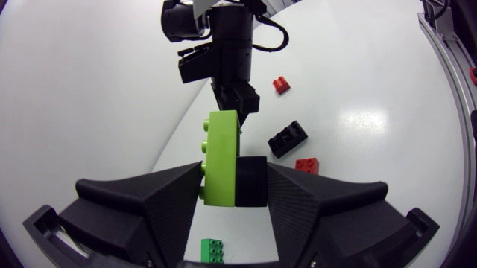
Prompt: If the small green brick at (211, 245) and the black block at (292, 135) got mixed up and traded places, where would the black block at (292, 135) sit relative to the small green brick at (211, 245) afterward, left or right?
Response: left

Prompt: To set a cup at the far right of the pair in the image, next to which object should it go, the small green brick at (211, 245) or the black block at (292, 135)?
Response: the black block

